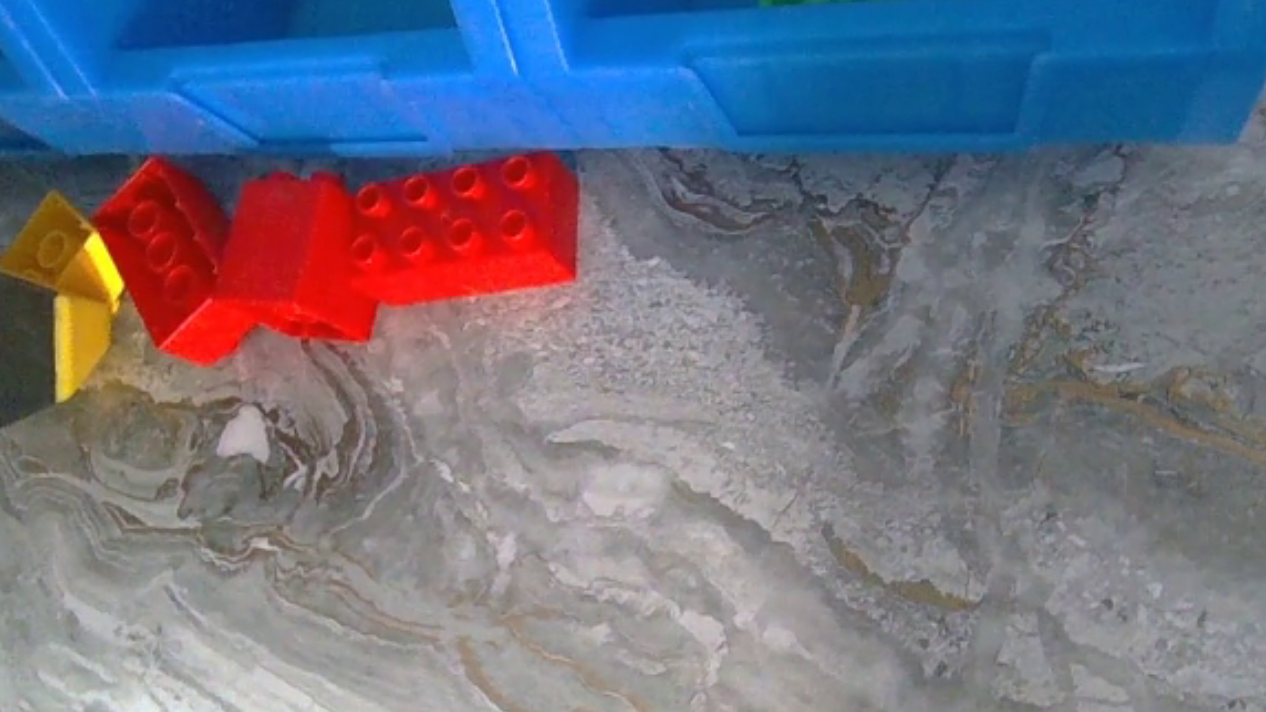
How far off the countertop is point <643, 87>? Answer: ~50 mm.
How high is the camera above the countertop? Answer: ~209 mm.
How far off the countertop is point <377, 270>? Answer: ~20 mm.
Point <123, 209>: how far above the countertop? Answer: ~22 mm.
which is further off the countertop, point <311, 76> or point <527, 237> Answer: Point <311, 76>.
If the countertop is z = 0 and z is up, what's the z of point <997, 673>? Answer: ~0 mm.
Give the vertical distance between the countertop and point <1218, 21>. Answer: ~61 mm.
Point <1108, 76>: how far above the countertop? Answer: ~50 mm.
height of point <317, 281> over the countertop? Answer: ~26 mm.
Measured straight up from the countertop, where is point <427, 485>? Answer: ~0 mm.
